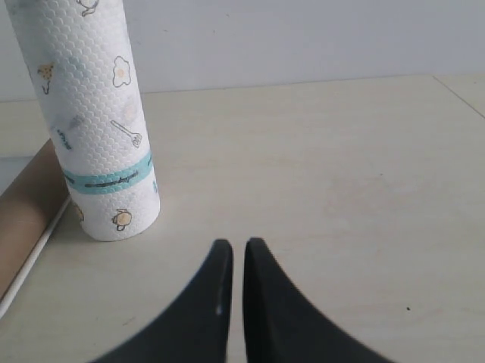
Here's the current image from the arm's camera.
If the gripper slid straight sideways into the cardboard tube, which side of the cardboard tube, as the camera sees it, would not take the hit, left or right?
left

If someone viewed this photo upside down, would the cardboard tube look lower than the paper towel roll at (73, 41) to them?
no

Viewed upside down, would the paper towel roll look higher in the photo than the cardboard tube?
no

